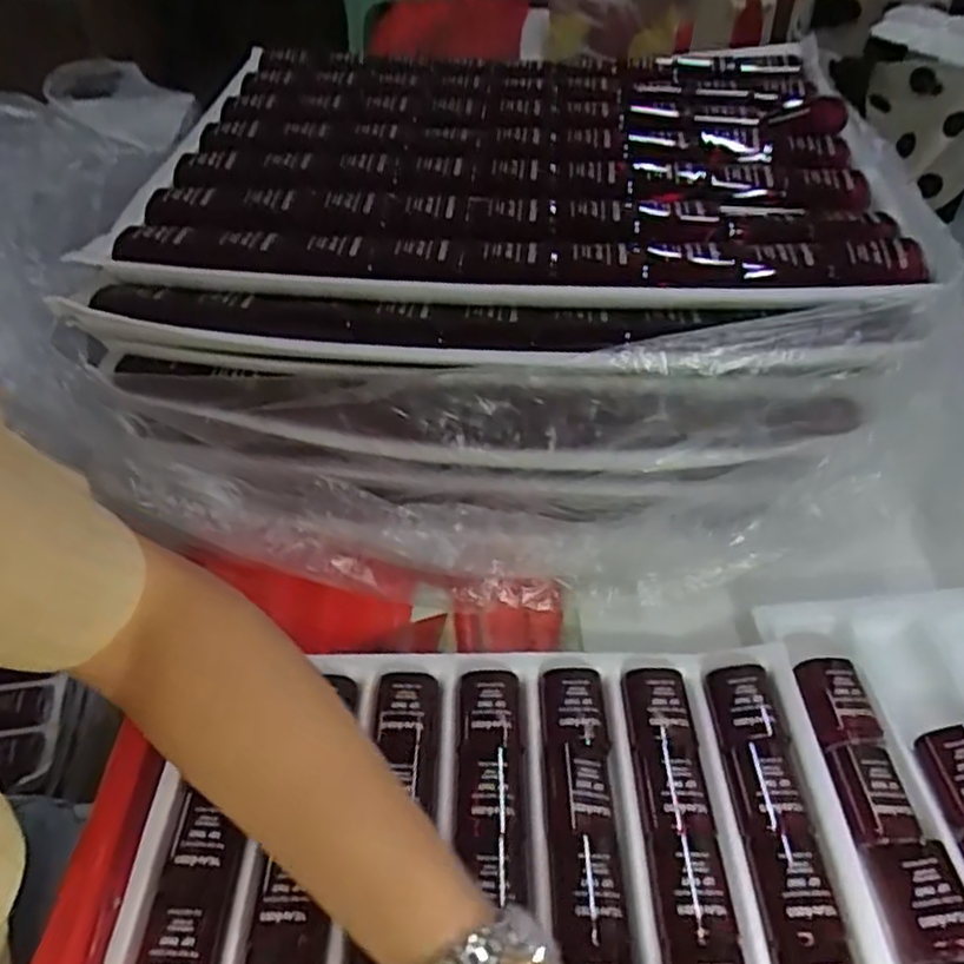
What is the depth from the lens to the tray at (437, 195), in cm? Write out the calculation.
Edges: (71, 255), (918, 244)
Real span parallel to the image plane: about 47.0 cm
Span in pixels = sqrt((918 - 71)^2 + (255 - 244)^2) = 847 px
Focal length: about 780 px
Depth = focal length * real span / span in pixels = 780 * 47.0 / 847 = 43.3 cm
